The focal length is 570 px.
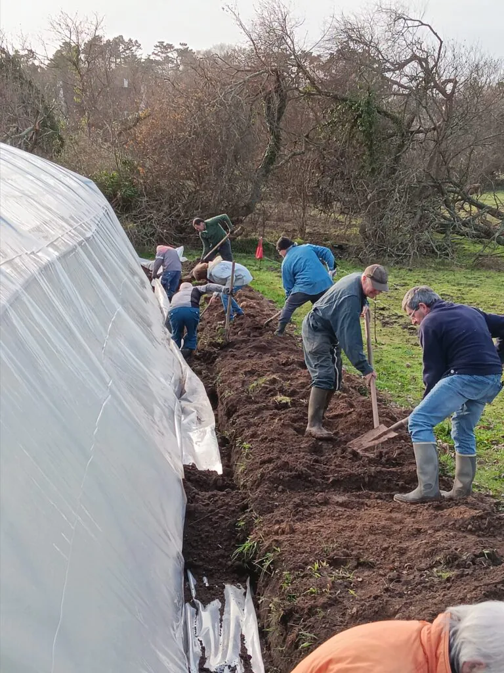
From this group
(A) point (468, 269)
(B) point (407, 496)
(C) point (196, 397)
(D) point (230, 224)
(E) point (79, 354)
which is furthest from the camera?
(A) point (468, 269)

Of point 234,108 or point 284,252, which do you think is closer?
point 284,252

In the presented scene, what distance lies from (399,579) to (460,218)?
14.9m

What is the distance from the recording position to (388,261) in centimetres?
1614

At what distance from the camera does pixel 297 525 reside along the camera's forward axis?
4.15 metres

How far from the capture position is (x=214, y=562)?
4.10 metres

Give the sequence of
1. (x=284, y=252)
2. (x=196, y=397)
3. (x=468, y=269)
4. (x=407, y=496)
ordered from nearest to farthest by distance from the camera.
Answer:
(x=407, y=496)
(x=196, y=397)
(x=284, y=252)
(x=468, y=269)

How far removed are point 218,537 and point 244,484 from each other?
680 millimetres

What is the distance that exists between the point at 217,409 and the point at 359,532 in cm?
314

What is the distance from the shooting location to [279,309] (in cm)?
1085

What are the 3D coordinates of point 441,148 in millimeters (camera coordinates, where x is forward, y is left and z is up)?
(16375, -5444, 5369)

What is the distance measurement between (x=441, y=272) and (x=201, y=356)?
29.4 feet

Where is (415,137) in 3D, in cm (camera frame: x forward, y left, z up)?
(1683, -482, 585)

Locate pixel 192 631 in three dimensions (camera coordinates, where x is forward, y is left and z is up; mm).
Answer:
(3469, 361, -1791)

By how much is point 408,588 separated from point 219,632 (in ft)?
3.90

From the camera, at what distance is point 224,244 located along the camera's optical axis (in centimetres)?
1229

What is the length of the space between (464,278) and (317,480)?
10898mm

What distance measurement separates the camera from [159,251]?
10070 mm

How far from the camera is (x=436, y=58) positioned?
15.9 m

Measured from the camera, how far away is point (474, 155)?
54.6 ft

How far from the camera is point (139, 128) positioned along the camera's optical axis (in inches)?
677

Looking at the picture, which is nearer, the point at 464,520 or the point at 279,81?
the point at 464,520

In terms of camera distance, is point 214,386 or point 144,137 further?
point 144,137
